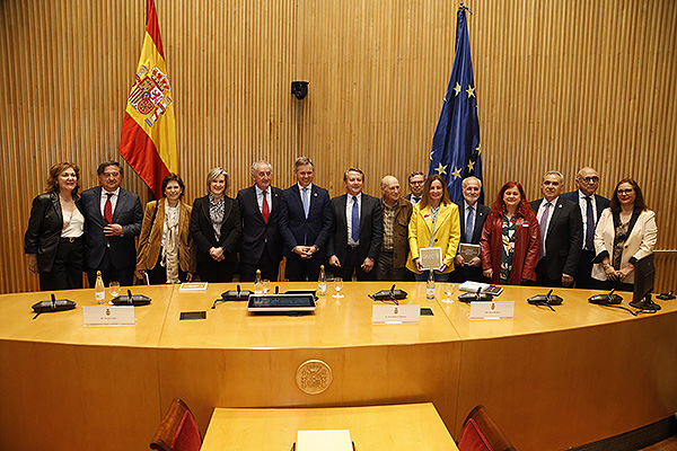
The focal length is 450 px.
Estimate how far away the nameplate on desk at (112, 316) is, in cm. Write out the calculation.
Edges: (82, 315), (135, 315)
Physical size ≈ 26.9 cm
Size in the image = 135 - 82 = 53 px
Depth = focal length · physical size / size in the image = 450 · 26.9 / 53 = 228.4 cm
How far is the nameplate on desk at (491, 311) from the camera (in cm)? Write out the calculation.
Edges: (469, 310), (514, 310)
Physical size ≈ 25.4 cm
Size in the image = 514 - 469 = 45 px
Depth = focal length · physical size / size in the image = 450 · 25.4 / 45 = 254.0 cm
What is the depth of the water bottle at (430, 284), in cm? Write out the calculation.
Edges: (430, 270), (430, 299)
Physical size ≈ 19.2 cm
Size in the image = 299 - 270 = 29 px
Depth = focal length · physical size / size in the image = 450 · 19.2 / 29 = 297.9 cm
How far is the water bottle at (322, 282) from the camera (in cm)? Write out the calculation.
Edges: (322, 264), (321, 295)
Physical size ≈ 20.4 cm
Size in the image = √((322 - 321)² + (295 - 264)²) = 31 px
Depth = focal length · physical size / size in the image = 450 · 20.4 / 31 = 296.1 cm
